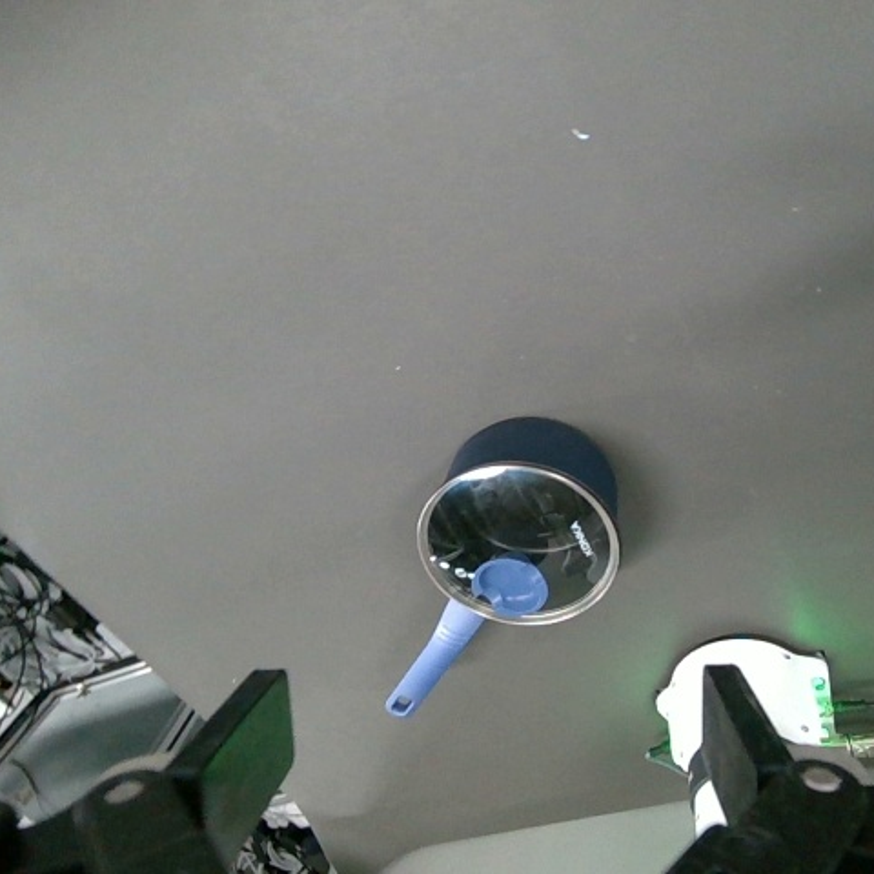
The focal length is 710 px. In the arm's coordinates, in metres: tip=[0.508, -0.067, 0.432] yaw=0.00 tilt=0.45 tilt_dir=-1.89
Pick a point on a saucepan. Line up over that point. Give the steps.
Saucepan: at (519, 527)
Spot straight below the gripper: (610, 250)
Gap right in the image ~ -0.064 m
Gap up in the image ~ -0.204 m
Image right, in the arm's axes = (cos(yaw), sin(yaw)) = (cos(0.00), sin(0.00)) = (1.000, 0.000)
Image up, in the arm's axes = (-sin(yaw), cos(yaw)) = (0.000, 1.000)
Move = gap right * image right + gap up * image up = -0.064 * (1.000, 0.000) + (-0.204) * (0.000, 1.000) = (-0.064, -0.204) m
Goal = tip + move = (0.508, -0.067) + (-0.064, -0.204) = (0.444, -0.271) m
Distance to move = sqrt((-0.064)**2 + (-0.204)**2) = 0.214 m
Lined up before moving (within 0.02 m)? 0.214 >= 0.02, so no
